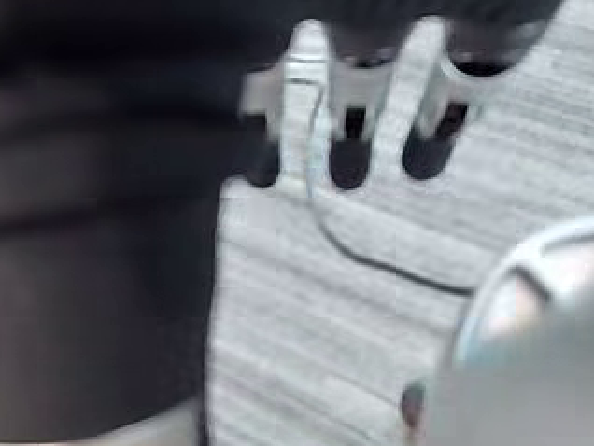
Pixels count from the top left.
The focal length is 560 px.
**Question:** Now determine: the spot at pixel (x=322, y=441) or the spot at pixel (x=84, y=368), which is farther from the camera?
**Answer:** The spot at pixel (x=322, y=441)

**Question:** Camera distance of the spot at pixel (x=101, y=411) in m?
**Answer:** 0.046 m

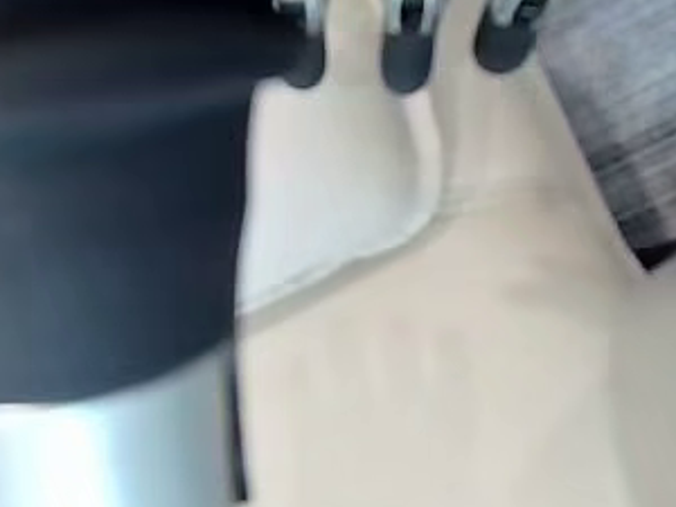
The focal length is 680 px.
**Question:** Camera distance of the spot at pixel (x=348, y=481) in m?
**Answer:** 0.269 m

